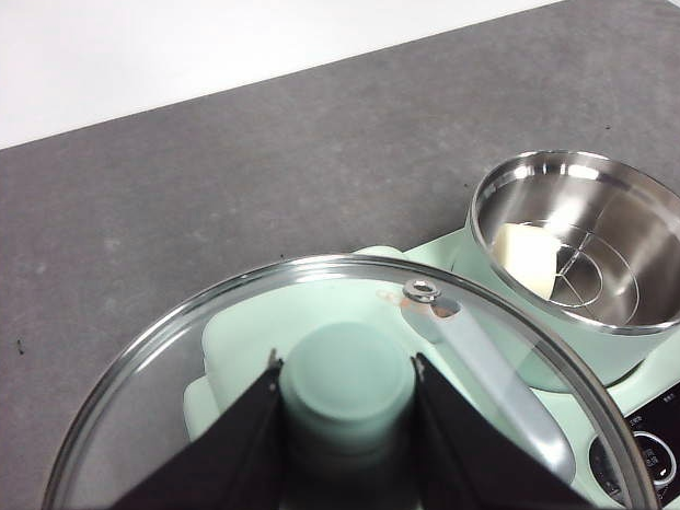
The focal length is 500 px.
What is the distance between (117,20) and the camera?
0.531 meters

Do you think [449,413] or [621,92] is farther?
[621,92]

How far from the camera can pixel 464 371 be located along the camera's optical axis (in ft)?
0.609

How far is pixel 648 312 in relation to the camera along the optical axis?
13.76 inches

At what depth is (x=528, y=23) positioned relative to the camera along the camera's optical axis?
786 mm

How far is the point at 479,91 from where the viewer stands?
66.8 centimetres

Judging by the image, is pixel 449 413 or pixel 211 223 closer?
pixel 449 413

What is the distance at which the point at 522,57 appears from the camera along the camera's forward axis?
2.372 feet

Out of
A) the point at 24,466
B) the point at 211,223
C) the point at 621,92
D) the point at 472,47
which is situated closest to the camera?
the point at 24,466

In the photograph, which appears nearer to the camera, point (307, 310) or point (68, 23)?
point (307, 310)

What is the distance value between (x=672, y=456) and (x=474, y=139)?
400 mm

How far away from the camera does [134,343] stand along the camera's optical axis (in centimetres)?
16.2

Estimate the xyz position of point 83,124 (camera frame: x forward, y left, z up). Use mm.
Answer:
(596, 302, 155)

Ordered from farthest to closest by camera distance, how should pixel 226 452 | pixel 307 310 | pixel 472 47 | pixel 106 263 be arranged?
pixel 472 47
pixel 106 263
pixel 307 310
pixel 226 452

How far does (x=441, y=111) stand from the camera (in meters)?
0.639

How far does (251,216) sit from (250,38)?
250 millimetres

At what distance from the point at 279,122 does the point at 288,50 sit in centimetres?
11.3

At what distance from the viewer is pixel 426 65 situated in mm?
704

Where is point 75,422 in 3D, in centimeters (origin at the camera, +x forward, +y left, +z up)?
(14.7, 7.7, -4.9)

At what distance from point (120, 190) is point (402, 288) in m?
0.435

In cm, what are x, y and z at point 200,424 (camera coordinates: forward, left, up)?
(16.4, 4.5, -5.5)

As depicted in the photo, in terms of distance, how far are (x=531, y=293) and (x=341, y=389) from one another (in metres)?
0.220

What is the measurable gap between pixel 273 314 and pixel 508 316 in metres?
0.087
